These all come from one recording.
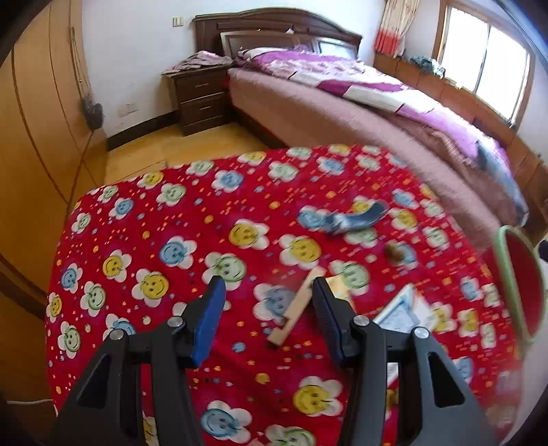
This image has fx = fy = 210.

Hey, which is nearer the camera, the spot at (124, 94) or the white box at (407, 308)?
The white box at (407, 308) is the nearer one.

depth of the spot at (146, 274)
Close to 17.0 cm.

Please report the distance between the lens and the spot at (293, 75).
It's roughly 102.1 cm from the lens.

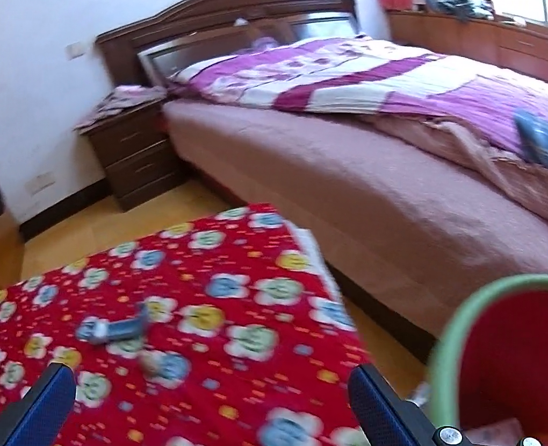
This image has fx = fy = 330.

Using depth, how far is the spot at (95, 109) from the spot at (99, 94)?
They're about 12.5 cm apart.

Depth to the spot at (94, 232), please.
It's about 156.2 cm away.

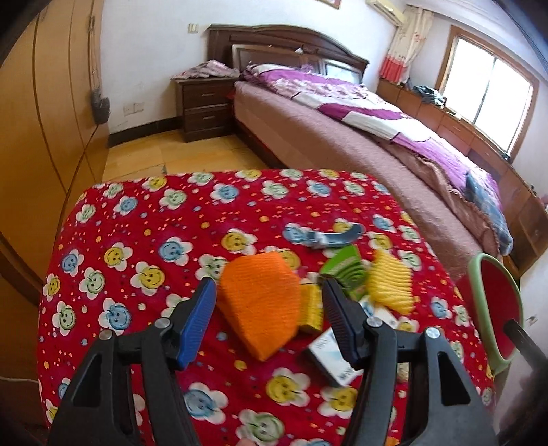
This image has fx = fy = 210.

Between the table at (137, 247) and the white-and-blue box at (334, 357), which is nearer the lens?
the white-and-blue box

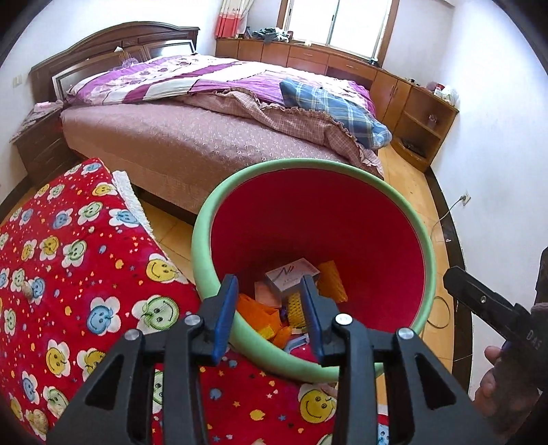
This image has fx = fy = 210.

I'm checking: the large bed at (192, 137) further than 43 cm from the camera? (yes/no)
Yes

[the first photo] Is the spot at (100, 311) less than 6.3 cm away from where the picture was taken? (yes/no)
No

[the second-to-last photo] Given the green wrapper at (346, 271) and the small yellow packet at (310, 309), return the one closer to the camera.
The small yellow packet is closer to the camera.

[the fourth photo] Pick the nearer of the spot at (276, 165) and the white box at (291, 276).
Should be the spot at (276, 165).

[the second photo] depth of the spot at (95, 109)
Approximately 160.8 cm.

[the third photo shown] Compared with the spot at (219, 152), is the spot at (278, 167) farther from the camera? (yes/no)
No

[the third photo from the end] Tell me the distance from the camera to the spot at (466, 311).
Approximately 20.9 cm.

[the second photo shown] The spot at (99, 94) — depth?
It's about 165.5 cm away.

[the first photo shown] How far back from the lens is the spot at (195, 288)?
That's 16.7 cm.

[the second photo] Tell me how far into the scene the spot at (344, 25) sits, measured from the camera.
Looks like 235.3 cm.

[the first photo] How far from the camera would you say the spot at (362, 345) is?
The camera is 6.5 cm from the spot at (362, 345).

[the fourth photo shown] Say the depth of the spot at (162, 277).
The camera is 14.7 cm from the spot at (162, 277).

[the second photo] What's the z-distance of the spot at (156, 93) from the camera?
It's about 162.1 cm away.

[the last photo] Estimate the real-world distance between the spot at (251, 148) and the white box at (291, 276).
approx 33.5 cm

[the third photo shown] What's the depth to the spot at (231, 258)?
21.8 cm, roughly.

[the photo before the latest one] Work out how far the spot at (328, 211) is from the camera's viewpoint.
Somewhere near 29.5 cm.

